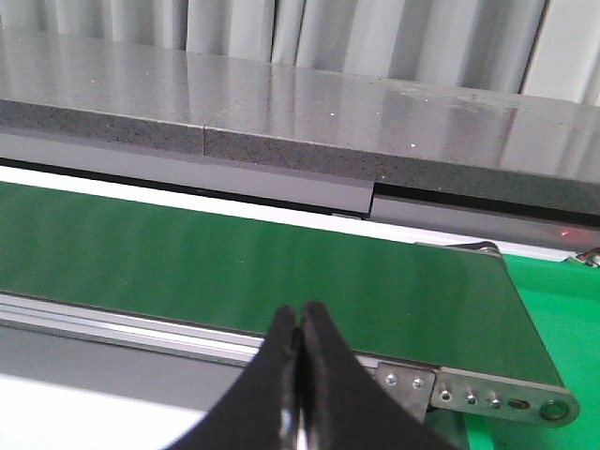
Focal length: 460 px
From the lens, pixel (496, 198) is about 21.9 inches away.
From the lens, pixel (437, 309) is about 12.7 inches away.
distance from pixel (516, 380) to the belt seen at (233, 266) is roughly 7.8 inches
